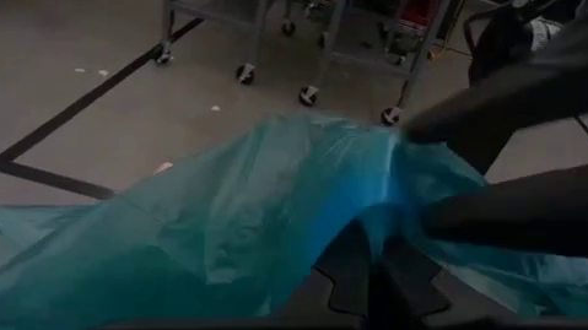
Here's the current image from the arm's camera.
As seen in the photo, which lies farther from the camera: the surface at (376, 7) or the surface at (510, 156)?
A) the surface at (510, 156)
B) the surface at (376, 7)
B
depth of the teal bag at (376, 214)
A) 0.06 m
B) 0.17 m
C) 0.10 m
C
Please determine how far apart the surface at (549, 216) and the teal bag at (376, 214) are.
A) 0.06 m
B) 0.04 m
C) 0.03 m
B
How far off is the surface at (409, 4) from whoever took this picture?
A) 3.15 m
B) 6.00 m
A
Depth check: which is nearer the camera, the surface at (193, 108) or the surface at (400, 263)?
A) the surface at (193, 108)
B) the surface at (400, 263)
B
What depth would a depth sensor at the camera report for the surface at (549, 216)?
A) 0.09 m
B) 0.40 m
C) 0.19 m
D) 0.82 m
A
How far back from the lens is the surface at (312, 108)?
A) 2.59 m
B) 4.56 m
A
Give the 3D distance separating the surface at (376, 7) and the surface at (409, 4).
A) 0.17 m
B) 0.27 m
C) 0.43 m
B
